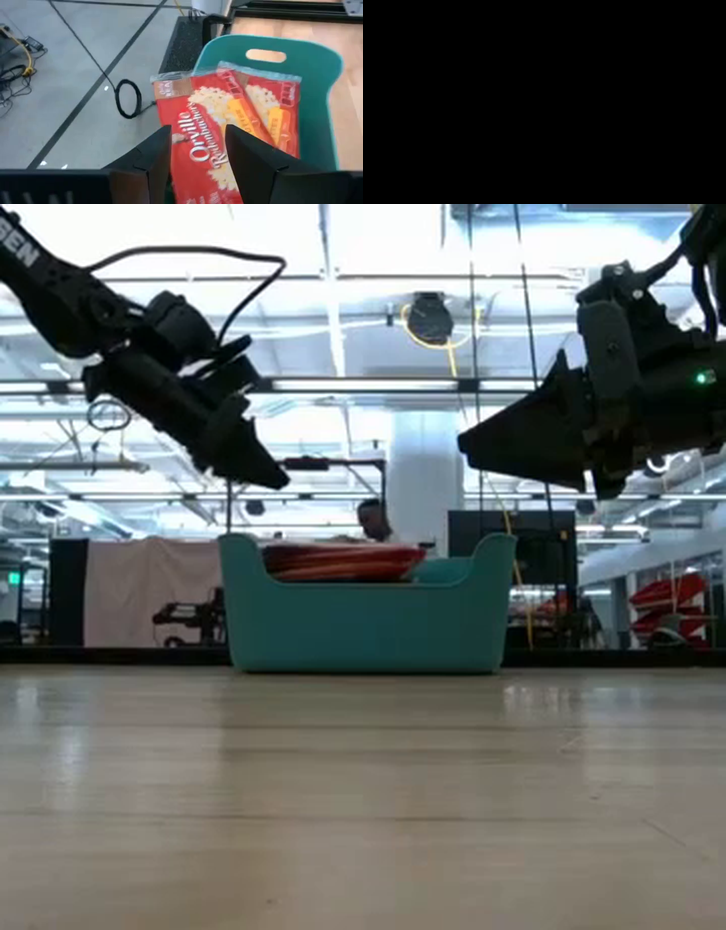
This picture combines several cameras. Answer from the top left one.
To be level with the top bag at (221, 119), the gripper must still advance 7.9 cm.
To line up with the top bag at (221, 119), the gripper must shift right.
